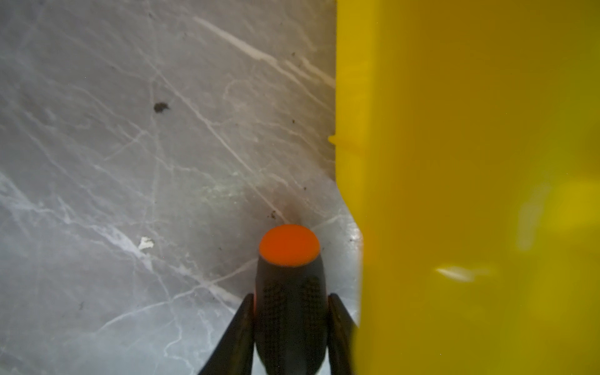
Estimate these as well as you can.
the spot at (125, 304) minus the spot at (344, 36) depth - 24 mm
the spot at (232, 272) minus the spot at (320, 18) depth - 22 mm
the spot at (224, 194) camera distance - 92 mm
